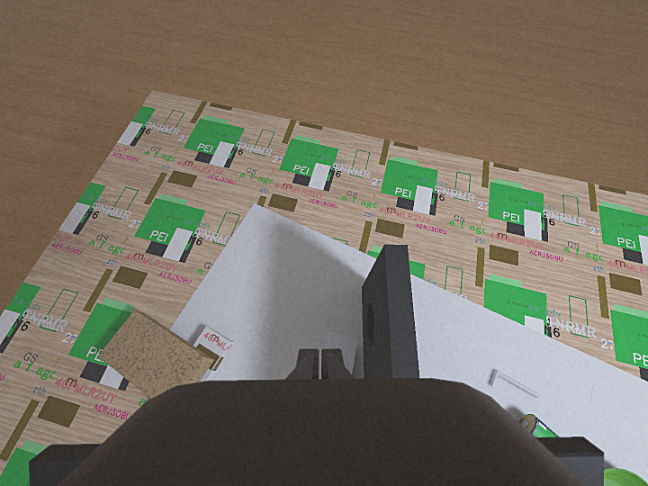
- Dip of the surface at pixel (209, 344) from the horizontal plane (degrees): 0
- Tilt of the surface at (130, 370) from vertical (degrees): 81
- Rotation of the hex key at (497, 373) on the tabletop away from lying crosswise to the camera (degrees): 30
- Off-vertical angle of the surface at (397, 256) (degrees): 90
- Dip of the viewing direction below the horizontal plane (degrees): 67
